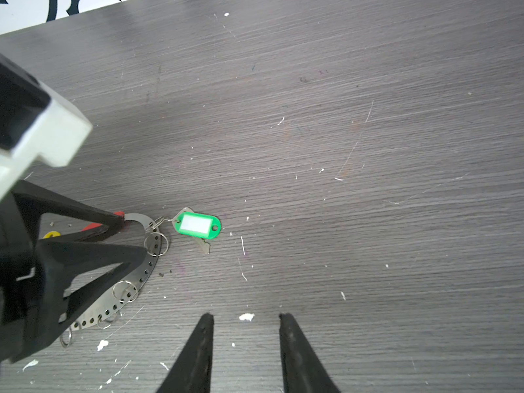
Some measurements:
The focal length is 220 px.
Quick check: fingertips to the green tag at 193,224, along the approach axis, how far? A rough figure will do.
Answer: 125mm in the pointing direction.
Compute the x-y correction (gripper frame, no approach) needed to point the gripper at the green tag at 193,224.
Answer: You'd move 52mm left and 33mm down.
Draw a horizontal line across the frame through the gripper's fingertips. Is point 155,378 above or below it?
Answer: In the frame, point 155,378 is below the gripper's fingertips.
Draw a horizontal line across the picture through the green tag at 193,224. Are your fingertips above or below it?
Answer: The fingertips appear below the green tag at 193,224 in the picture.
